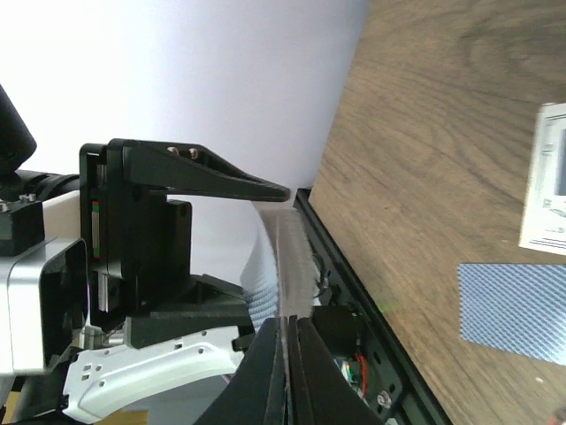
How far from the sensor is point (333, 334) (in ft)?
1.28

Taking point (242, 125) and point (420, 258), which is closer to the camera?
point (420, 258)

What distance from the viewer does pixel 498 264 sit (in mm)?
260

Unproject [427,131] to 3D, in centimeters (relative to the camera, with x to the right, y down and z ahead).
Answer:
(14.6, -8.1, 34.3)

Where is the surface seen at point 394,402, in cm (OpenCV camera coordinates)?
(11.4, 19.0, 34.2)

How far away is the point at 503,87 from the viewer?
0.27 m

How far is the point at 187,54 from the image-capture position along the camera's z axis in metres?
0.50

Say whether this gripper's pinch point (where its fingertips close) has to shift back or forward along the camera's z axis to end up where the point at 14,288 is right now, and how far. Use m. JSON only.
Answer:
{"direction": "forward", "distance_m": 0.018}

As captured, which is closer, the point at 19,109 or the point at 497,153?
the point at 497,153

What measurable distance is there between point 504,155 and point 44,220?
0.30 meters

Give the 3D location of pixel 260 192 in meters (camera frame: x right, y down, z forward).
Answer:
(-0.010, -0.010, 0.169)

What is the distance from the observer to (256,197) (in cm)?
16.9

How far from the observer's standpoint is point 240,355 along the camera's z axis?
34.6 cm

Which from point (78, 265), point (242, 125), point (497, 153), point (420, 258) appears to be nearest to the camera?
point (78, 265)

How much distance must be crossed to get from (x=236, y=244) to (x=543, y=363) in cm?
54.7

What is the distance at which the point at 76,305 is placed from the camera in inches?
5.87

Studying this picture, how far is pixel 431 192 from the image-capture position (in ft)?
1.09

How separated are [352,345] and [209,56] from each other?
44.3 cm

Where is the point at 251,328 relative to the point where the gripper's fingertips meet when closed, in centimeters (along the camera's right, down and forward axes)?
(-3.2, 8.5, 25.8)

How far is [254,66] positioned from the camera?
53.0 centimetres

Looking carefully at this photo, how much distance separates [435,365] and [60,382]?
0.38m

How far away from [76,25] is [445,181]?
49.2 centimetres

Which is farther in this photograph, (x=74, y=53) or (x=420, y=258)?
(x=74, y=53)

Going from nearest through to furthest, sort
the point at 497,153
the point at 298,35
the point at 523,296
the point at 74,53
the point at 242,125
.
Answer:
the point at 523,296
the point at 497,153
the point at 74,53
the point at 298,35
the point at 242,125

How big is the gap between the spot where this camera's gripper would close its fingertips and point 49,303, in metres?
0.09

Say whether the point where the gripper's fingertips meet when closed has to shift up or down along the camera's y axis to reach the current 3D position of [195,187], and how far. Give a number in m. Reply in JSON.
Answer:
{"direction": "up", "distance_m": 0.047}

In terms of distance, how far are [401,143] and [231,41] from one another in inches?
11.76
